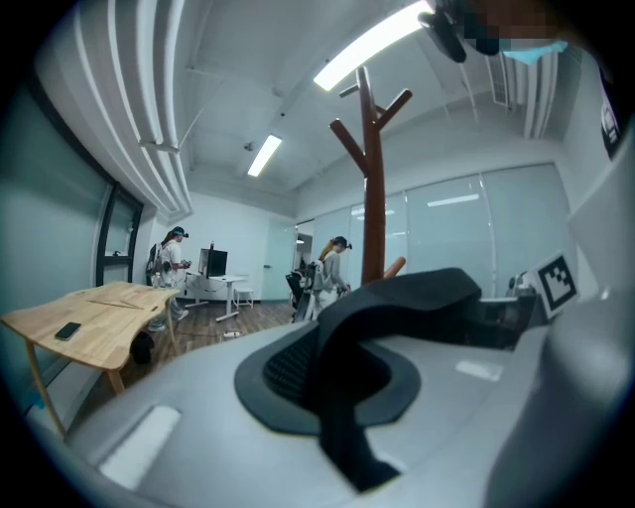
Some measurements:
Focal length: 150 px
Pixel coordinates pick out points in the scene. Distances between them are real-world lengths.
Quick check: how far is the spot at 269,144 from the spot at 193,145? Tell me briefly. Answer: Around 210 cm, point to point.
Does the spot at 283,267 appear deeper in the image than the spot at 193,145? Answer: yes
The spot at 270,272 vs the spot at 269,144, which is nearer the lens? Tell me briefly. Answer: The spot at 269,144 is closer to the camera.
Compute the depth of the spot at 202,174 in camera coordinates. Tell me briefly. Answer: About 307 cm.
